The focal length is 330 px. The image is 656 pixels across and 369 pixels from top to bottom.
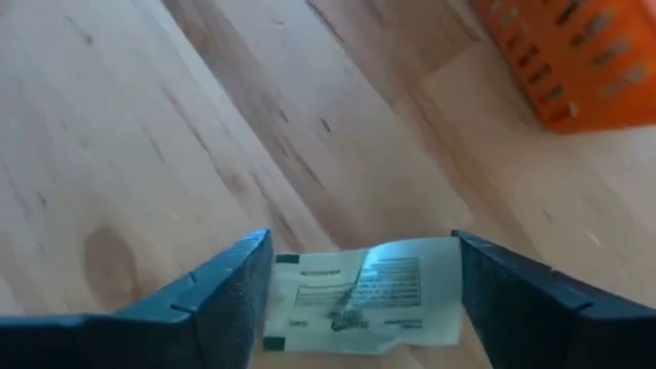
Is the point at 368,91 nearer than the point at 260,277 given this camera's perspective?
No

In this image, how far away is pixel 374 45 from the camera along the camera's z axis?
0.400 feet

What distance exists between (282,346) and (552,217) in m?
0.099

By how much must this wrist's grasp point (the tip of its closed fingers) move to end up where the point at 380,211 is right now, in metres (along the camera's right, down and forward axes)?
(0.005, -0.010, 0.003)

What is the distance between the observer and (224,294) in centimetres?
7.0

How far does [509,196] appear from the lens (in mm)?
113

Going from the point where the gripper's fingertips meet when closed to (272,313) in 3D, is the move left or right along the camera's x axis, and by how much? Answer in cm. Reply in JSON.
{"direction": "left", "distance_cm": 3.1}

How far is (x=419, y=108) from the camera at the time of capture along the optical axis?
118mm

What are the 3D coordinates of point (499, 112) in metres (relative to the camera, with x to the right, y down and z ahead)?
(0.059, -0.026, 0.118)

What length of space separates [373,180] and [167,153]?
0.073 metres

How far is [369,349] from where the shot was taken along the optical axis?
0.337 ft

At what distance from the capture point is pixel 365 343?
101mm

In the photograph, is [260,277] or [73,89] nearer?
[260,277]

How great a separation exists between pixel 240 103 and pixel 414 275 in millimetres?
83

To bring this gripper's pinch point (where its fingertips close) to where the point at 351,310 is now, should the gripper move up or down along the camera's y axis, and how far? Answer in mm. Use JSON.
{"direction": "down", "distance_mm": 18}

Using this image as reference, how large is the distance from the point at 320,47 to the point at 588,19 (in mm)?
80

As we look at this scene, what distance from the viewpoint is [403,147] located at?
11.6 centimetres

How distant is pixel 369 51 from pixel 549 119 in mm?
66

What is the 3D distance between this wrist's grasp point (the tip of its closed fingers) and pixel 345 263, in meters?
0.010

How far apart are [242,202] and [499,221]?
8.7 cm

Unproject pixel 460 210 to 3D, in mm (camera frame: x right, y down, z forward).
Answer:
(43, 8, 112)

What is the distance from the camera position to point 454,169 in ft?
0.376

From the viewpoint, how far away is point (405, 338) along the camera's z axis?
0.097 m

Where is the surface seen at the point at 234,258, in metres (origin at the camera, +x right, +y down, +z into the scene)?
(-0.025, 0.018, 0.083)
